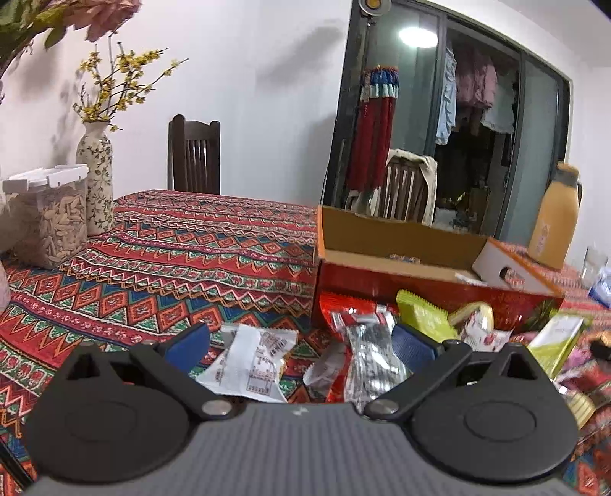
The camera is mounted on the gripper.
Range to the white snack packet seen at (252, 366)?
0.18m
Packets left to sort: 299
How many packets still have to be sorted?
299 packets
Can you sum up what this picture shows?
A black gripper reaches over a table with a patterned red cloth, where snack packets lie around an open cardboard box, with a vase, a clear tub and a jug nearby and chairs and hanging clothes behind.
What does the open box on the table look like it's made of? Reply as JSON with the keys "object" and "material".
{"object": "open box", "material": "cardboard"}
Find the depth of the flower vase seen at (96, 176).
0.36m
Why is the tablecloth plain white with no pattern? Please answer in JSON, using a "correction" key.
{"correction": "The tablecloth isn't plain white; it is mostly red with a colourful zigzag and diamond pattern."}
